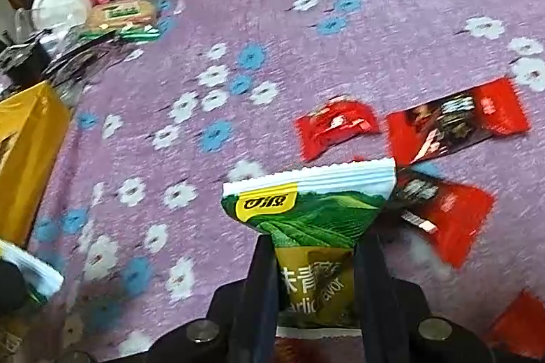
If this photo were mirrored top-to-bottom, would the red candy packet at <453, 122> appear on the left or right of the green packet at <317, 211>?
right
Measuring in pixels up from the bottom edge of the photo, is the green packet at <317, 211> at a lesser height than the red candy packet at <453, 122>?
yes
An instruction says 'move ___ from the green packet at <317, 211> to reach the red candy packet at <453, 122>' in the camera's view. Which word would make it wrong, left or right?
left
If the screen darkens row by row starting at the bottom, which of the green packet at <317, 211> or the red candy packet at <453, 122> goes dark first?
the green packet
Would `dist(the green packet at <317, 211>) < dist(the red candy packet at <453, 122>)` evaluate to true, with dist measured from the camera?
yes
